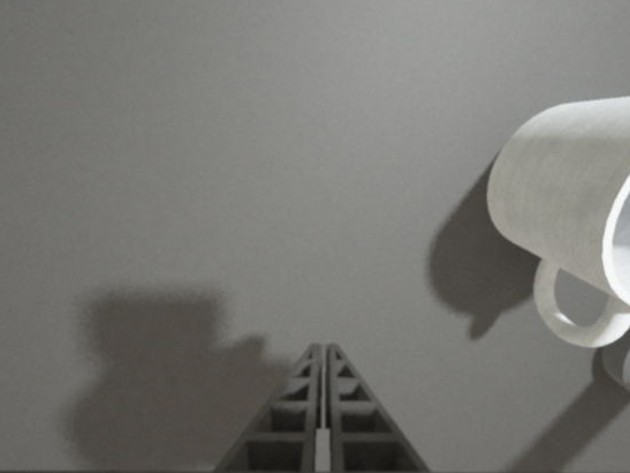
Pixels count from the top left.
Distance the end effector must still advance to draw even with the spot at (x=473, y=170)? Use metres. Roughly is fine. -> 0.09 metres.
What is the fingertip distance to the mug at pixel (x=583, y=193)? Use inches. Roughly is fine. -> 5 inches.
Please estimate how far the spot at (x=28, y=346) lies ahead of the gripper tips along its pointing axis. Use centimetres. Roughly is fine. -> 8 centimetres.
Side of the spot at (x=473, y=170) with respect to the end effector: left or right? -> Right.
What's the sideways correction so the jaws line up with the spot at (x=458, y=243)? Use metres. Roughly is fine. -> 0.09 metres right.
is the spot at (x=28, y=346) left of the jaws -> Yes.
